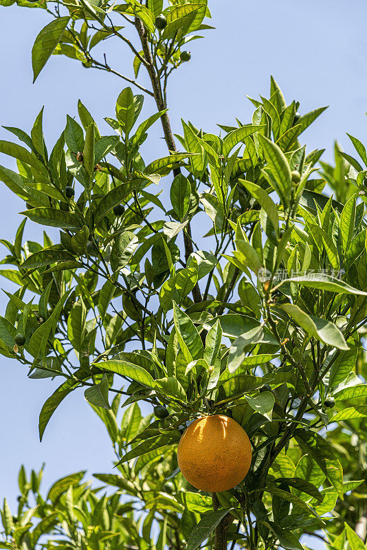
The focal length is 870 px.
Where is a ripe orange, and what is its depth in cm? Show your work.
Position in the image: (214, 453)
Edges: (209, 491), (219, 414)
Apparent span = √((219 - 209)² + (491 - 414)²) = 78 px
Real span ≈ 7.8 cm
Distance from the camera = focal length · real span / apparent span = 870 · 7.8 / 78 = 87.0 cm
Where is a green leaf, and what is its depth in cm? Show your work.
Position in the image: (239, 326)
Edges: (205, 321), (277, 341)
Apparent span = √((277 - 205)² + (341 - 321)²) = 75 px
Real span ≈ 7.7 cm
Distance from the camera = focal length · real span / apparent span = 870 · 7.7 / 75 = 89.3 cm
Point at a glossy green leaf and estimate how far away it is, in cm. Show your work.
Position in the image: (277, 169)
Edges: (267, 137), (288, 203)
Apparent span = √((288 - 267)² + (203 - 137)²) = 69 px
Real span ≈ 6.3 cm
Distance from the camera = focal length · real span / apparent span = 870 · 6.3 / 69 = 79.4 cm
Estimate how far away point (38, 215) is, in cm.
100.5
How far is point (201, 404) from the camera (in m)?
0.906
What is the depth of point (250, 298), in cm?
98.2
